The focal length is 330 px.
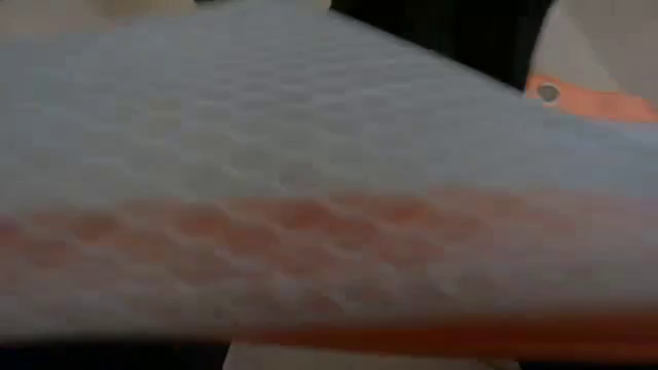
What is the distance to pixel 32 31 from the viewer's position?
0.22 meters

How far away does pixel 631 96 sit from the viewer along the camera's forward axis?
18.8 centimetres

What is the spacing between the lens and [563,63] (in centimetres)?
20.6

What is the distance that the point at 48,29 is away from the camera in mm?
223

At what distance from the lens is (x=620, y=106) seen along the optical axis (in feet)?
0.60

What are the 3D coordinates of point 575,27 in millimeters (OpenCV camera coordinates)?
(169, -111, 231)

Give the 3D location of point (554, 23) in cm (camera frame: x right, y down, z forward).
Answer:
(15.7, -11.5, 23.3)

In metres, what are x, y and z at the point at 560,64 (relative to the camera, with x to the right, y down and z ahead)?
(0.142, -0.076, 0.205)

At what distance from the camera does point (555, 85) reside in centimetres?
19.3

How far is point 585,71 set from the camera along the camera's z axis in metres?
0.20

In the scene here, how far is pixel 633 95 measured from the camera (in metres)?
0.19

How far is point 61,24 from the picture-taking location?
0.744 feet
